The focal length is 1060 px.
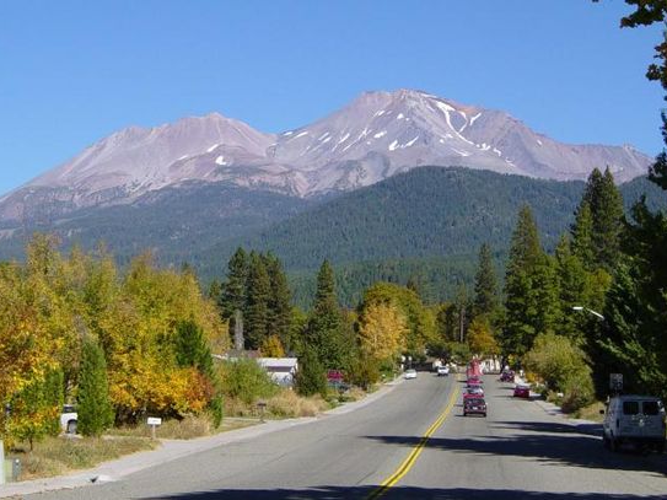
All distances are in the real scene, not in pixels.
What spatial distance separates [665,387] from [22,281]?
1077 inches

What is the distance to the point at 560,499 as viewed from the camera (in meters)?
20.1

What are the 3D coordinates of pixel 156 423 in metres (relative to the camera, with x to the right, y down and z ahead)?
(-6.17, 6.04, 37.00)

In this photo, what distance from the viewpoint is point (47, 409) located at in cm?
2690

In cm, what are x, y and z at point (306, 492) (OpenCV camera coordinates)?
(-53, 475, 2084)

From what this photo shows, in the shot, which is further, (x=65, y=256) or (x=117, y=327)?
(x=65, y=256)

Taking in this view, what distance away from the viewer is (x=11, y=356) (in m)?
25.0

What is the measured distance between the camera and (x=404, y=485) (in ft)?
72.9

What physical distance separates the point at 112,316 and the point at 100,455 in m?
12.2

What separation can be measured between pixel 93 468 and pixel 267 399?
113 feet

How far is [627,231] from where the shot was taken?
3123cm

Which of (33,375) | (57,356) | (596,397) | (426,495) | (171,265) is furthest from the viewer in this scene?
(171,265)

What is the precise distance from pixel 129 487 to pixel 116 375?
18.4 metres

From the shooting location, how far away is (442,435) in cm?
4346

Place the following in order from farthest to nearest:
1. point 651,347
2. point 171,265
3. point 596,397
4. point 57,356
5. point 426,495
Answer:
1. point 171,265
2. point 596,397
3. point 57,356
4. point 651,347
5. point 426,495

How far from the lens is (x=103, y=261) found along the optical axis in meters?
49.1

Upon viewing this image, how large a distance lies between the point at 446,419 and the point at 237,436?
18366mm

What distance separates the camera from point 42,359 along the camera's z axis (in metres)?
25.7

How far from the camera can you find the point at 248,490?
21.5 metres

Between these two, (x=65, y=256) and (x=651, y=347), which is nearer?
(x=651, y=347)

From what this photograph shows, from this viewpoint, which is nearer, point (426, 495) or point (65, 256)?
point (426, 495)

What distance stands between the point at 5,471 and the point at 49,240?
98.0 feet

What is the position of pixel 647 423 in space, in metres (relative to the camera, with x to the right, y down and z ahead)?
(10.06, 5.54, 34.05)
